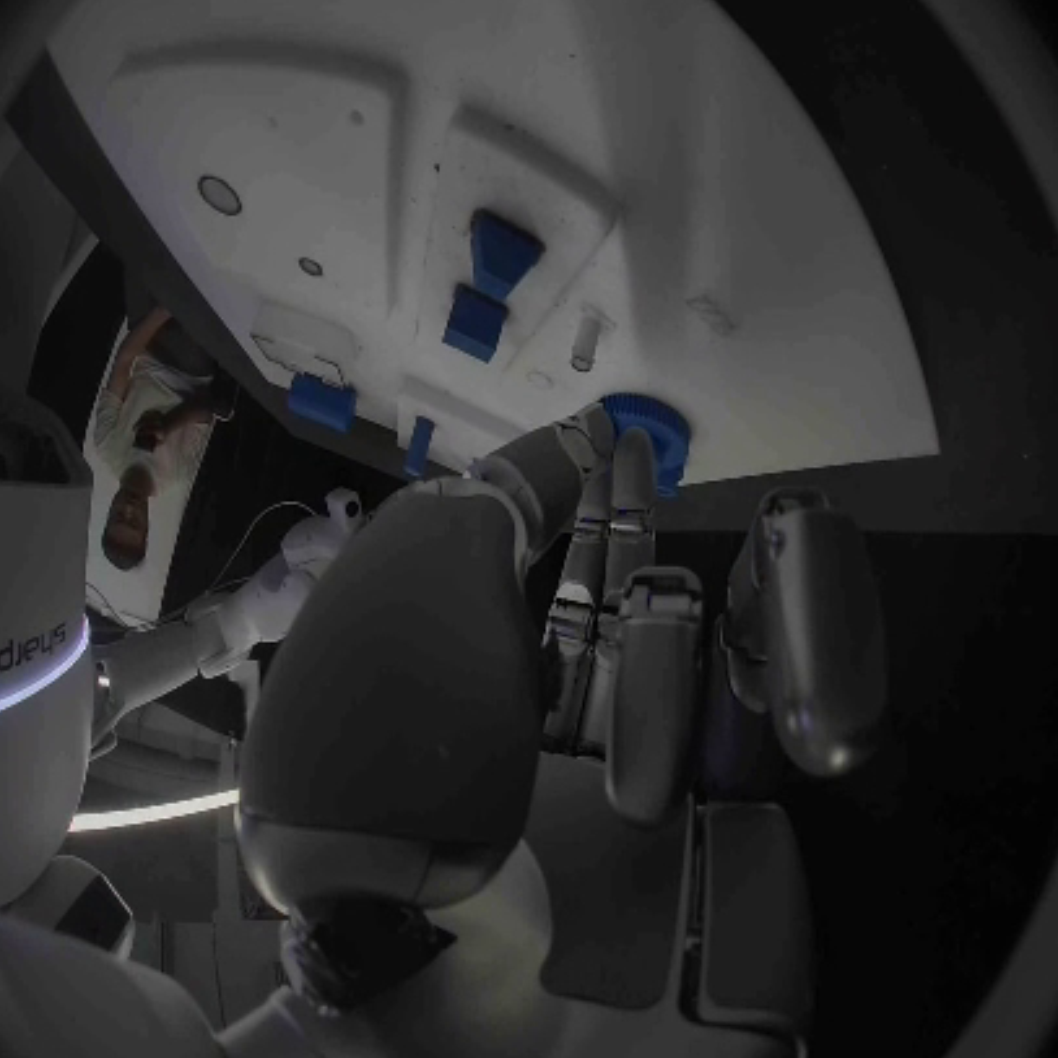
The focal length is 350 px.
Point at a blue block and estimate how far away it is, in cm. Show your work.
Location: (474, 328)
Endpoints: (449, 315), (501, 333)
Size in the image = √((501 - 449)² + (333 - 315)²) = 55 px
True size ≈ 2.2 cm
Distance from the camera = focal length × true size / size in the image = 350 × 2.2 / 55 = 14.0 cm
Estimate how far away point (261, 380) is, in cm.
39.5
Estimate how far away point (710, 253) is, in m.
0.09
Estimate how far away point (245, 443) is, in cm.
146.7
